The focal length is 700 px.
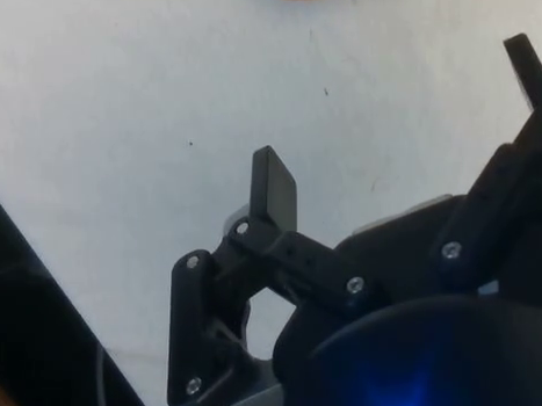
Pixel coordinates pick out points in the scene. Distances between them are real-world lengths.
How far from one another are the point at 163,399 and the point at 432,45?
47.8 cm

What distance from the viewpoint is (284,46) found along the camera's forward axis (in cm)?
46.4

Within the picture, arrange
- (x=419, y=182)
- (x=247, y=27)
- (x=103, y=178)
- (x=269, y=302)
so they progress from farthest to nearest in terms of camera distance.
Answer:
(x=269, y=302), (x=103, y=178), (x=419, y=182), (x=247, y=27)

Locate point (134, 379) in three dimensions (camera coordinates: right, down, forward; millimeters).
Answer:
(-139, 181, 730)

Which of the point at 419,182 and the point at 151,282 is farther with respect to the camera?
the point at 151,282

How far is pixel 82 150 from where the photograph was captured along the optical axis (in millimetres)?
547

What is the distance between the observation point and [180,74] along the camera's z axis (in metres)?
0.49

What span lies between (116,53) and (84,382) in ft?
1.54

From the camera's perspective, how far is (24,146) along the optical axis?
1.819ft

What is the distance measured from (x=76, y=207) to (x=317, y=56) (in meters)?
0.25

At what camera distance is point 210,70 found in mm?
484

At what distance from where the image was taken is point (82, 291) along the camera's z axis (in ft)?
2.15

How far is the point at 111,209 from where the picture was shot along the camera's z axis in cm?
58.2

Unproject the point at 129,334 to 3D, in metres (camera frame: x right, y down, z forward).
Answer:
(-0.135, 0.126, 0.683)

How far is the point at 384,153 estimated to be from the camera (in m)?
0.50

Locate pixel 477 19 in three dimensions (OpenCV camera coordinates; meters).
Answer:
(0.127, -0.113, 0.430)

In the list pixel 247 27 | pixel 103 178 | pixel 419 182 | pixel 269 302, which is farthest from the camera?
pixel 269 302

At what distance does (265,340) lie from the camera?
25.93 inches

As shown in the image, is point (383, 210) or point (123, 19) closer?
point (123, 19)

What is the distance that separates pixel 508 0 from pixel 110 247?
0.37 metres

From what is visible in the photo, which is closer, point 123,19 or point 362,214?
point 123,19

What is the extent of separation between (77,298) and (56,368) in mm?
203

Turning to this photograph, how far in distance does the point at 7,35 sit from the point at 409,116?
279mm
